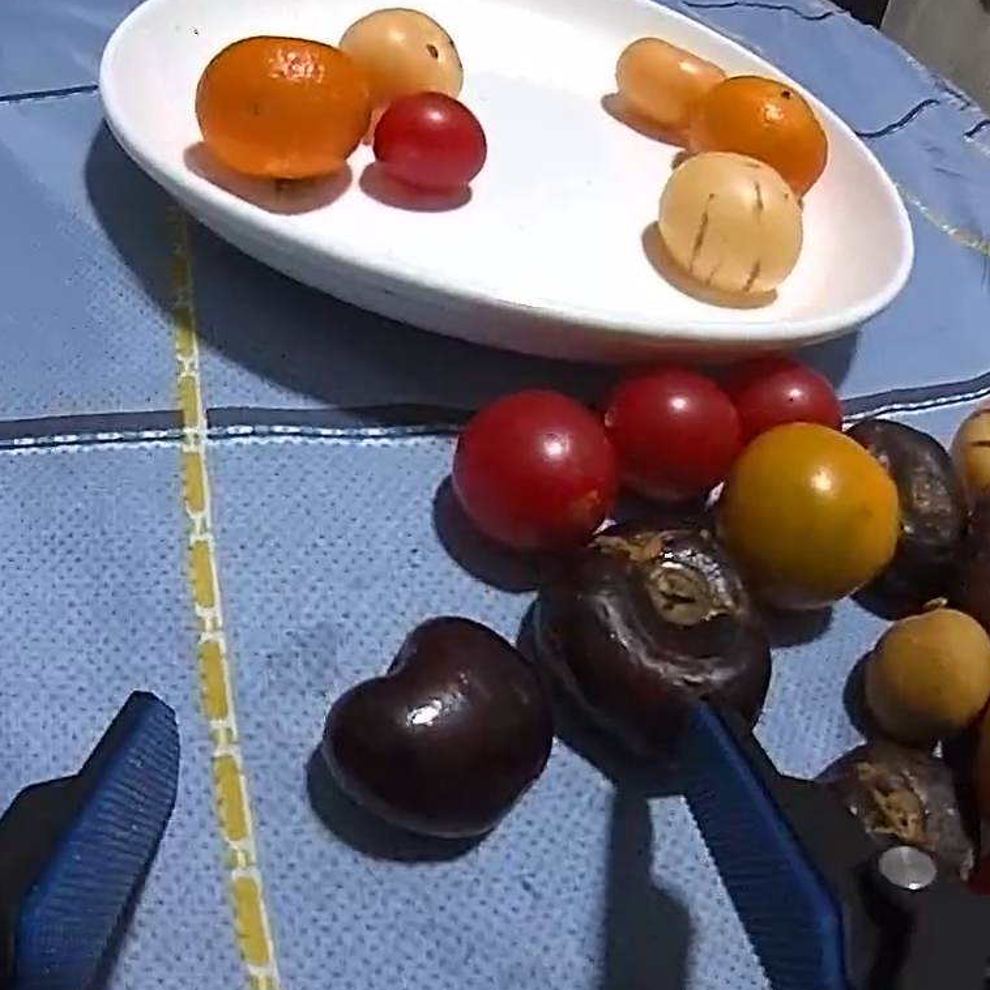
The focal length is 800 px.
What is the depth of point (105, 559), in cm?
14.0
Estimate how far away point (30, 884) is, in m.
0.069
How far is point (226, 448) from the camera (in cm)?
15.9
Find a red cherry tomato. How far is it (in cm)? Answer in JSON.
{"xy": [536, 468], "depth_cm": 13.8}
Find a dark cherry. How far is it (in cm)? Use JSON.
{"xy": [434, 745], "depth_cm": 10.5}
